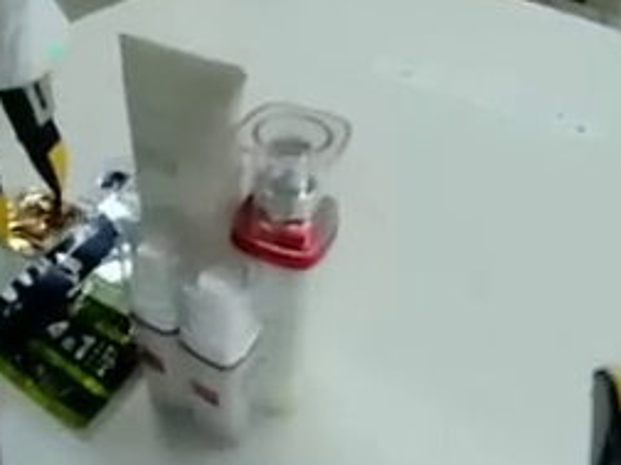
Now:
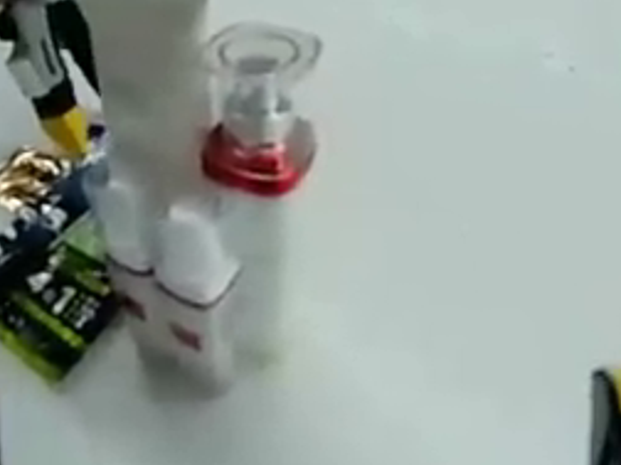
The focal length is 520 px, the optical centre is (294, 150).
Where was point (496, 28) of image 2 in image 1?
[509, 87]
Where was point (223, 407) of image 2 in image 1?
[236, 456]
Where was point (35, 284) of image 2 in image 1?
[54, 331]
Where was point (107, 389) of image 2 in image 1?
[124, 436]
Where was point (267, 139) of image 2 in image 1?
[295, 215]
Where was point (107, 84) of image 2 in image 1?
[141, 152]
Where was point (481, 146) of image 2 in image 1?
[491, 209]
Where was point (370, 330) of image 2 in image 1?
[379, 389]
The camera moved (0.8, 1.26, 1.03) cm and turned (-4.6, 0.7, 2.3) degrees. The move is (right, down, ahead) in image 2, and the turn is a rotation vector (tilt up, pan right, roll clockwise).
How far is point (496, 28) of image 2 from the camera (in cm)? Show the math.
Match in image 1: (509, 87)
Lens distortion: too large to triangulate
Depth by eye ≈ 60.1 cm
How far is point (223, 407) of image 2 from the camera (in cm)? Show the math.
Match in image 1: (236, 456)
Lens distortion: too large to triangulate
Depth by eye ≈ 22.9 cm
